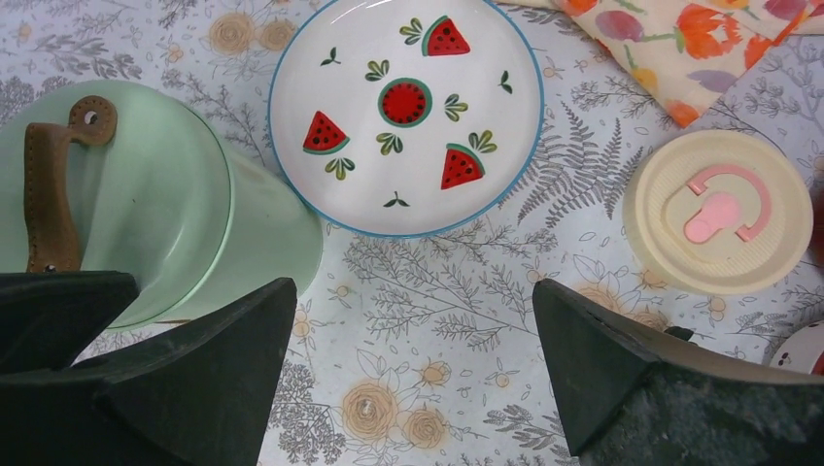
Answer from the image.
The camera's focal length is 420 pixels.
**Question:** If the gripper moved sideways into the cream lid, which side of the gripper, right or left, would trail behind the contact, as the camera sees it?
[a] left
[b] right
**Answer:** a

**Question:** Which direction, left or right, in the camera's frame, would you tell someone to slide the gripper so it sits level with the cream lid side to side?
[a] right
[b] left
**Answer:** a

